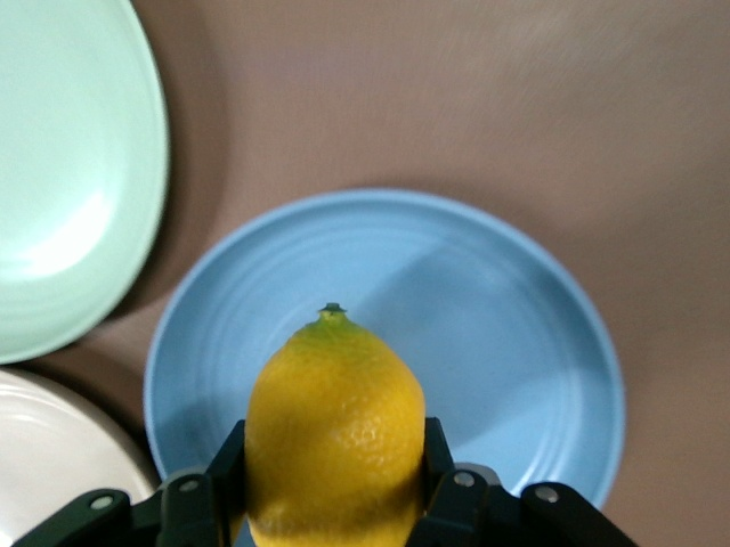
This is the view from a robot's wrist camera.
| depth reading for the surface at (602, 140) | 17.4 centimeters. |
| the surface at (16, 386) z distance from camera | 20.8 centimeters. |
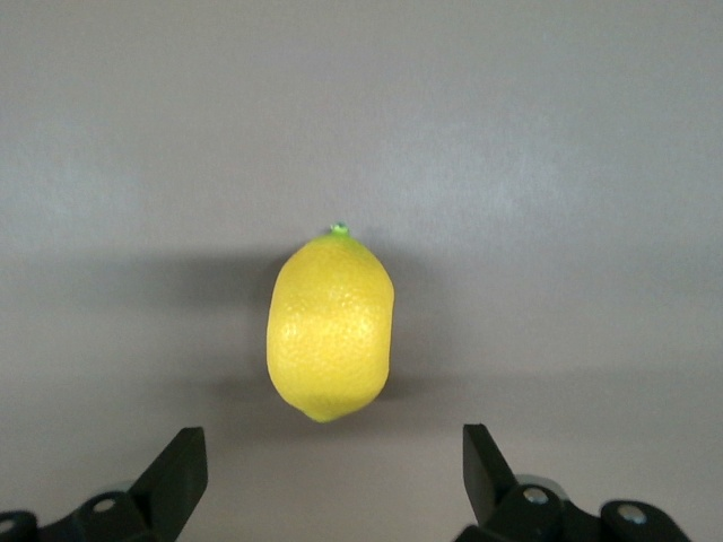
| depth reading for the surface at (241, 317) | 23.9 centimeters. |
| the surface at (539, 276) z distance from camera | 23.2 centimeters. |
